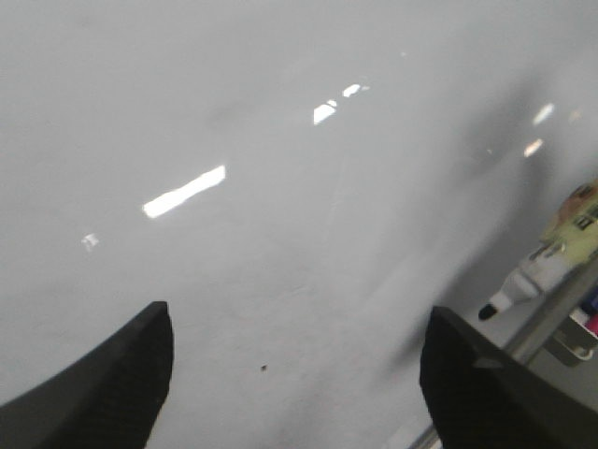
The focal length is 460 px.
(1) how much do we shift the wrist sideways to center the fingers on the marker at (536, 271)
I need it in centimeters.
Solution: Right: 10.2 centimeters.
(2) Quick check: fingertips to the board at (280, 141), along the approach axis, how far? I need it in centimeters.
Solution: 11.9 centimeters.
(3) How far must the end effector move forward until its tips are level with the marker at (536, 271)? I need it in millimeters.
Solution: 77 millimeters.
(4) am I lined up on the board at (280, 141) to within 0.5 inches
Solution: No.
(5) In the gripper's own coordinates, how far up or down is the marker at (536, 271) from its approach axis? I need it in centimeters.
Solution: Down: 2.4 centimeters.
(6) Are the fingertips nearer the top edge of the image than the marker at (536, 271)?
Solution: No.
